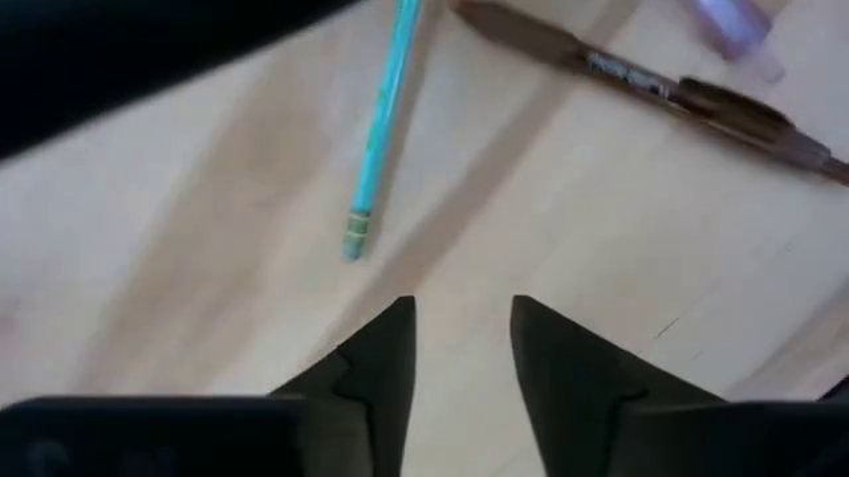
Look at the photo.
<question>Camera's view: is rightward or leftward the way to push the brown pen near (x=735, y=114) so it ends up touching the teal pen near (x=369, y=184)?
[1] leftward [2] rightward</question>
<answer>[1]</answer>
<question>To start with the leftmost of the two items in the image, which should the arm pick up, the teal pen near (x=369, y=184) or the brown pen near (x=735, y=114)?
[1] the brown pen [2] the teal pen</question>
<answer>[2]</answer>
